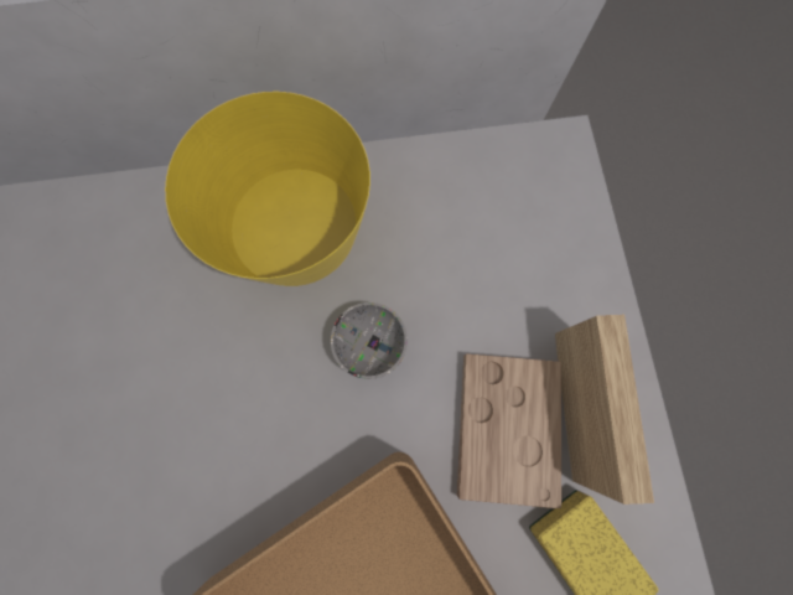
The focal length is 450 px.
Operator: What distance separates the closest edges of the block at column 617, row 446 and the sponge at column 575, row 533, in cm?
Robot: 0.9 centimetres
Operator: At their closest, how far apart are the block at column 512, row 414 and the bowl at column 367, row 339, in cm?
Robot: 7.3 centimetres
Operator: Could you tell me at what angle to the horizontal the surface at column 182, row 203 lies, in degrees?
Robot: 79°
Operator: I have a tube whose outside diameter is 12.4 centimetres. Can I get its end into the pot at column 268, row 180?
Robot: yes
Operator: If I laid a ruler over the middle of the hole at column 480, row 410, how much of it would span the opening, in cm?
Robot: 2.9 centimetres
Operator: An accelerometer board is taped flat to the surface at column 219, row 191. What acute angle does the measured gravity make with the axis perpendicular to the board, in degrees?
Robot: 78°
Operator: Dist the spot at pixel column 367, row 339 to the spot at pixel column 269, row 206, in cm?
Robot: 22.4 centimetres
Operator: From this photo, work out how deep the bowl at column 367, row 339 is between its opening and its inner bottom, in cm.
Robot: 3.8 centimetres
